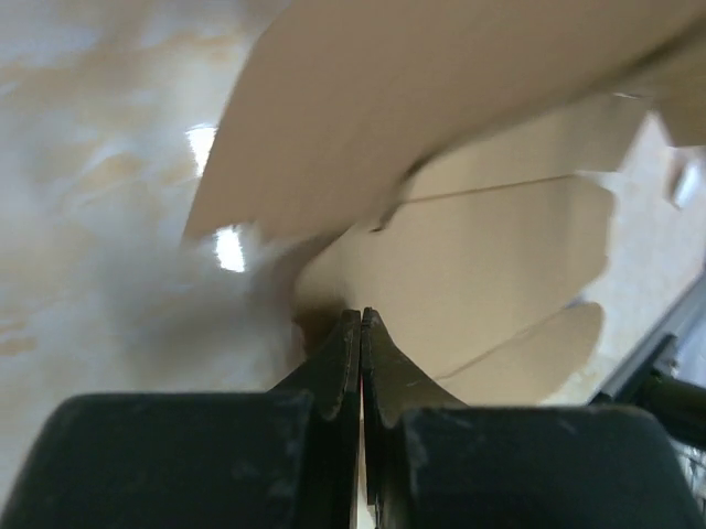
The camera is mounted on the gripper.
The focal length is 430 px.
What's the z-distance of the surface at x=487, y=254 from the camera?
8.7 inches.
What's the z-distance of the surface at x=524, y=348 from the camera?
10.6 inches.
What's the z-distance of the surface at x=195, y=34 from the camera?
4.3 inches.
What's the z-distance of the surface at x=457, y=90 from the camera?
7.1 inches.
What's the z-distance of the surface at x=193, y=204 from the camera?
4.7 inches.
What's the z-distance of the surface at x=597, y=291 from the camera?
13.1 inches.
